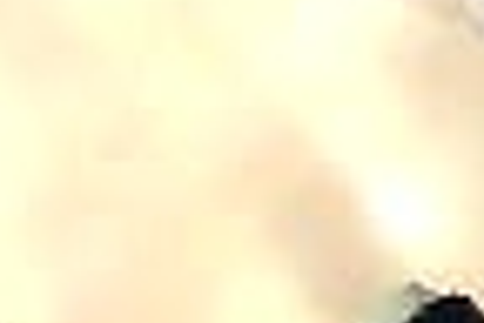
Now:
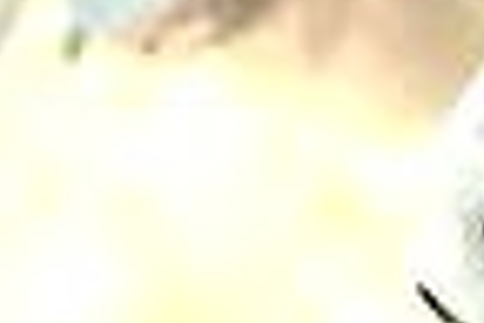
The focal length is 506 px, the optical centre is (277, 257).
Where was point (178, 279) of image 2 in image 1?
[81, 51]
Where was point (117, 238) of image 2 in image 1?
[5, 26]
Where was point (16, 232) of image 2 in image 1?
out of view
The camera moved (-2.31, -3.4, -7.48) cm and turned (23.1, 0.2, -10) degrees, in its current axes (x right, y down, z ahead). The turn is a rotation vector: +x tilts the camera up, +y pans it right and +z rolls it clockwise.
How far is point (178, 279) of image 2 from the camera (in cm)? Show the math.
In image 1: (81, 51)
Lens distortion: too large to triangulate
Depth: about 33.8 cm
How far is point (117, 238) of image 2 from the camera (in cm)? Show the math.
In image 1: (5, 26)
Lens distortion: too large to triangulate
Depth: about 36.7 cm
